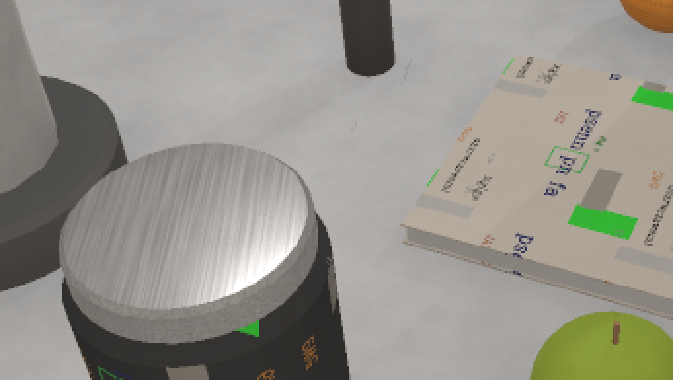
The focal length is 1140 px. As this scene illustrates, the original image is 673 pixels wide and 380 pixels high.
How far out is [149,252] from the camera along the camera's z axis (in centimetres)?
35.8

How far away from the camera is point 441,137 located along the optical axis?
589mm

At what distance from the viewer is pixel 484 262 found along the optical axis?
1.694 feet

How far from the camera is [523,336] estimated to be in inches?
18.99

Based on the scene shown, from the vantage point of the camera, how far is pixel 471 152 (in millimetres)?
559

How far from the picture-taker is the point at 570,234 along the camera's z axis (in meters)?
0.508

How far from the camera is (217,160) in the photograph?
38.8 centimetres

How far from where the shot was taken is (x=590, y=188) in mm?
530
